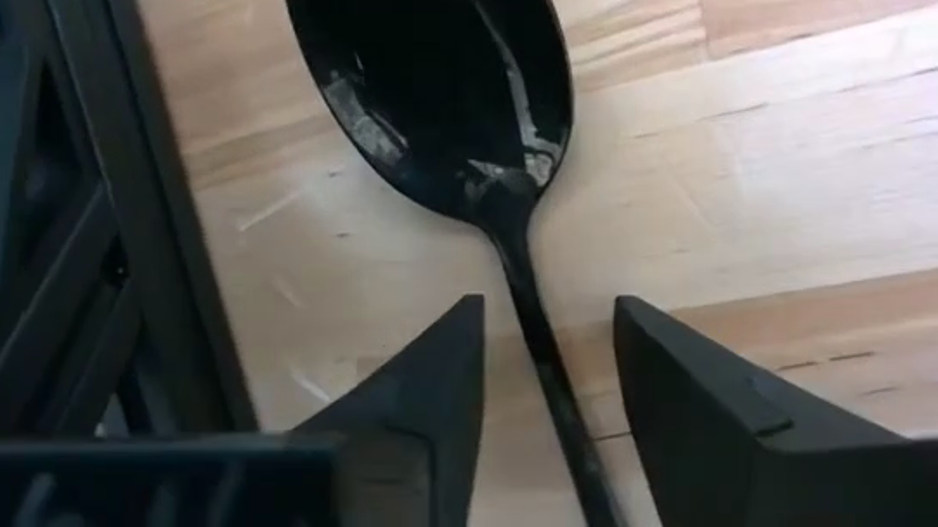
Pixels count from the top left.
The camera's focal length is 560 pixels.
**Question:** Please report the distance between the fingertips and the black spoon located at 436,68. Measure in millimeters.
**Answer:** 52

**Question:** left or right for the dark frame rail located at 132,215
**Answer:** left

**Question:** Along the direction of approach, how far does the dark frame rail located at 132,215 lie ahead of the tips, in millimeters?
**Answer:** 12

